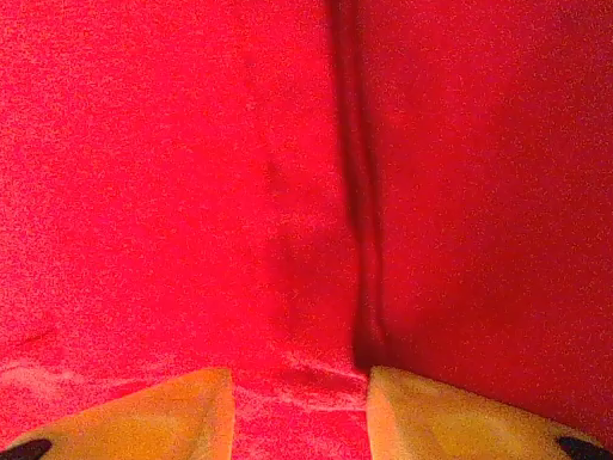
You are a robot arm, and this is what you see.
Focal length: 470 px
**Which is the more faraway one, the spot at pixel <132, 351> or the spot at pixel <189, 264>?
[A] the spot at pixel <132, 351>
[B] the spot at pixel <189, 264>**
A

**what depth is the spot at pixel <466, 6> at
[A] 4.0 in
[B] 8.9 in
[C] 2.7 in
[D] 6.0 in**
C

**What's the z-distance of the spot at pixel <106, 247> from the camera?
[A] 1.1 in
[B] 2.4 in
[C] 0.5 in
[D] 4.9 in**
D

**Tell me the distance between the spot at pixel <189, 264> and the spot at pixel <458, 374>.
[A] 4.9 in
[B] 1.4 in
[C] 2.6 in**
C

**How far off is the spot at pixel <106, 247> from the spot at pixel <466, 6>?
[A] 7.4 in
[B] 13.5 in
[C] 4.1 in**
C

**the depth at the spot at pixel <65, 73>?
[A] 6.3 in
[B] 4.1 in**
B

